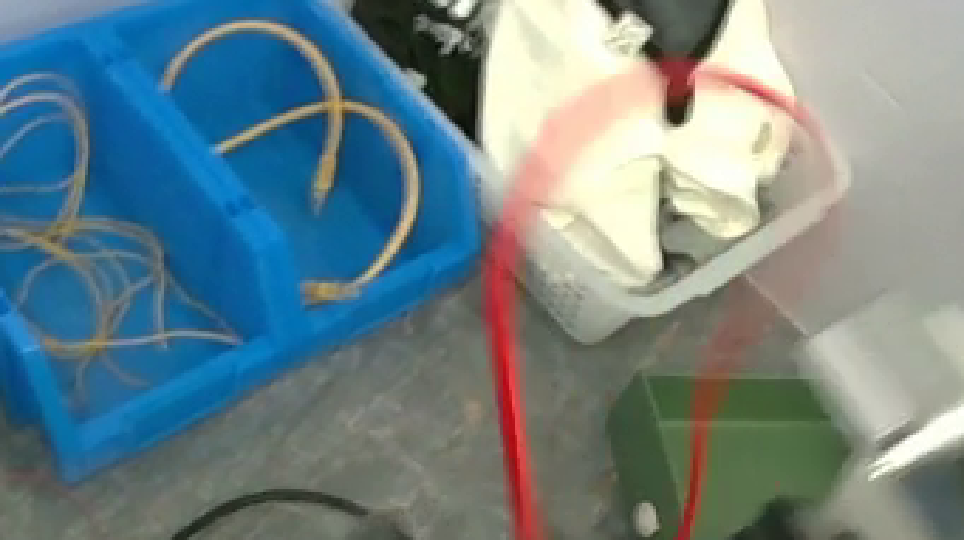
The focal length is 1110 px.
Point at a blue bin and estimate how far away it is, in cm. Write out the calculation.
Pixel: (236, 221)
Opposite edges: (85, 20), (274, 374)
Span in the image = √((274 - 85)² + (374 - 20)²) = 401 px
True span ≈ 24.9 cm
Depth = focal length · true span / span in the image = 1110 · 24.9 / 401 = 68.9 cm
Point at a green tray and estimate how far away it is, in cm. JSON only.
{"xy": [776, 445], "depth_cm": 78.7}
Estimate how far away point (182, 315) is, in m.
0.712
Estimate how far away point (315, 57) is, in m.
0.741
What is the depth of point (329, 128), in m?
0.759
